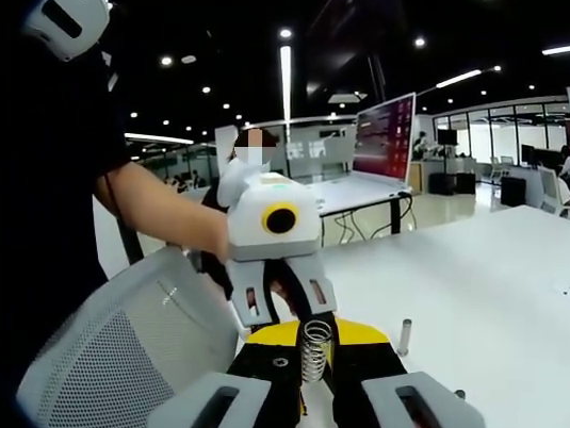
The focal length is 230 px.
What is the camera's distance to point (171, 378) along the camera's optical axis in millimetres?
180

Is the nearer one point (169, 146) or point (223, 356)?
point (223, 356)

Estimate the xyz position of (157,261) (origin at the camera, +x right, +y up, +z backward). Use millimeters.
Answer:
(-177, -62, -271)

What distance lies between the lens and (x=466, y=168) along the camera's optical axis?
4148 millimetres

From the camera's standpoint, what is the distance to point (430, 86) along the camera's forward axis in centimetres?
369.4

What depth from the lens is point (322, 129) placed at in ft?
17.24

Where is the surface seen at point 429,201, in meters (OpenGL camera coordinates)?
(2.926, 0.279, -3.925)

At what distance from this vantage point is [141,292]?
224 millimetres

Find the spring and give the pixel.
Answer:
(315,347)

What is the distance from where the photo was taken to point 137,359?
16.5 centimetres

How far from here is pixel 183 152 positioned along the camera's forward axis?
5550 millimetres

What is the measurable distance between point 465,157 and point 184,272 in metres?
6.23

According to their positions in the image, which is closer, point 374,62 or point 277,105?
point 374,62

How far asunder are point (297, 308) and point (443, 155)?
578.2 centimetres

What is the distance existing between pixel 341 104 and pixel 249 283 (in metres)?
5.94

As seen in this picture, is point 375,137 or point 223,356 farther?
point 375,137

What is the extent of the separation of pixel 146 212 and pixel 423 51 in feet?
14.69

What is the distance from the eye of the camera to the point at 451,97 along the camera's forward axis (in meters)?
4.24
